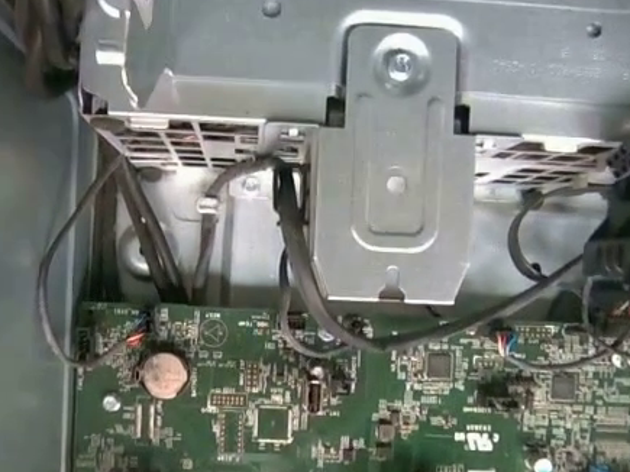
Tell me the distance from the viewpoint to the metal bracket located at column 397, row 174. In cm, please. Round it.
about 18 cm
Estimate depth: the spot at column 387, row 103. In cm, please. Round it.
about 18 cm
whether the spot at column 378, row 330 is farther from the viewer than the spot at column 10, row 146
(yes/no)
yes
The spot at column 160, row 203 — depth (cm)? Round it.
about 27 cm
how far away is the spot at column 12, row 432 from the camera in this shot
In cm, please. Round it.
about 18 cm
Depth of the spot at column 23, row 186 from the viewer (cm)? Round it.
about 19 cm
camera to the spot at column 372, row 194 distance pls
In cm, please. Round it.
about 18 cm
The metal bracket located at column 397, row 174 from the spot at column 387, row 103, distance (cm)? Round it.
about 2 cm
